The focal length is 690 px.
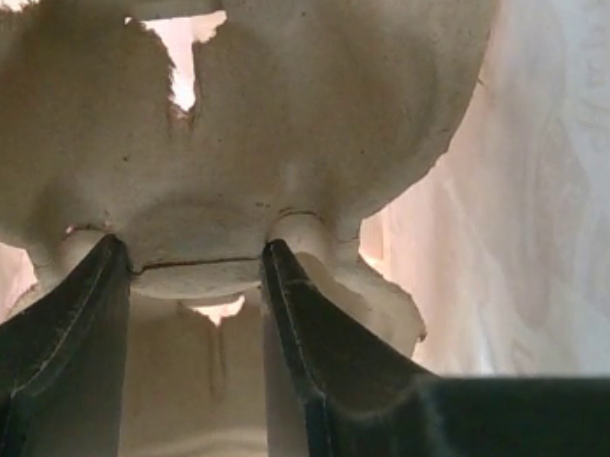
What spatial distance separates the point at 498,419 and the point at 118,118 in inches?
4.75

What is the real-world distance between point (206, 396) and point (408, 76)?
8.2 cm

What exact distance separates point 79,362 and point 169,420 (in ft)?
0.25

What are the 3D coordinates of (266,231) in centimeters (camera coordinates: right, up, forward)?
(-0.8, 0.0, 14.8)

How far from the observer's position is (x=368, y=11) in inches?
4.92

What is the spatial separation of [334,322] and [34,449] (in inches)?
1.79

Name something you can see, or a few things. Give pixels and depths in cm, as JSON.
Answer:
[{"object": "pulp cup carrier", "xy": [137, 48], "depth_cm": 13.8}]

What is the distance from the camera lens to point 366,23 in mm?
127

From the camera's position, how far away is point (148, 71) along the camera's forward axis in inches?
5.52

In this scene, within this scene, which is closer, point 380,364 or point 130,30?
point 380,364

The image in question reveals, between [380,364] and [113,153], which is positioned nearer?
[380,364]

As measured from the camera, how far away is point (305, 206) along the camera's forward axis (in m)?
0.15

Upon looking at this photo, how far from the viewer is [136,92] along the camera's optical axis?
14.0cm

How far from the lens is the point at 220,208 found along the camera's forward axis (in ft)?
0.48

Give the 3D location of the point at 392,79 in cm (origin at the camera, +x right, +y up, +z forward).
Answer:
(1.6, 2.8, 12.9)

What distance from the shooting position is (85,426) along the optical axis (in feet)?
0.28

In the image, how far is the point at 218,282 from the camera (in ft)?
0.48

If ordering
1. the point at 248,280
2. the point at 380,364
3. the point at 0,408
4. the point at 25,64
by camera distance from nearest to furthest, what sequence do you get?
the point at 0,408
the point at 380,364
the point at 25,64
the point at 248,280
